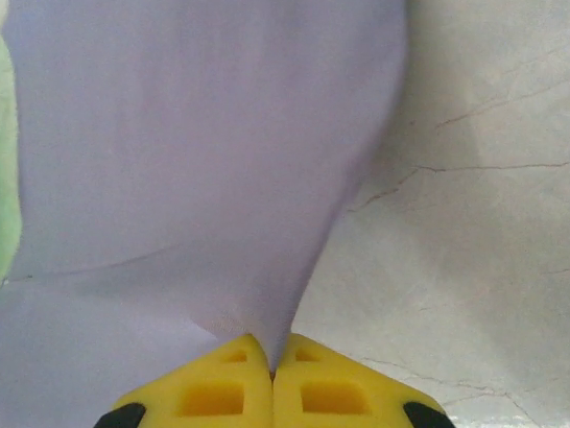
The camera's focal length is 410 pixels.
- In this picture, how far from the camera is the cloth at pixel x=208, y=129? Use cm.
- 22.6 centimetres.
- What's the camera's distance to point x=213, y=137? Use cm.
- 22.4 centimetres.
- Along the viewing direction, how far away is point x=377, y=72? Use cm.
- 16.5 centimetres.
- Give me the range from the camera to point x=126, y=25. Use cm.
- 26.8 centimetres.
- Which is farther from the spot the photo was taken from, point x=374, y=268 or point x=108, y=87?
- Point x=108, y=87.
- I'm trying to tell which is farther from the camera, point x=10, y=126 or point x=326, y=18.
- Point x=10, y=126.
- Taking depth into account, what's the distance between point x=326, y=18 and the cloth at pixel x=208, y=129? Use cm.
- 8.8 centimetres.
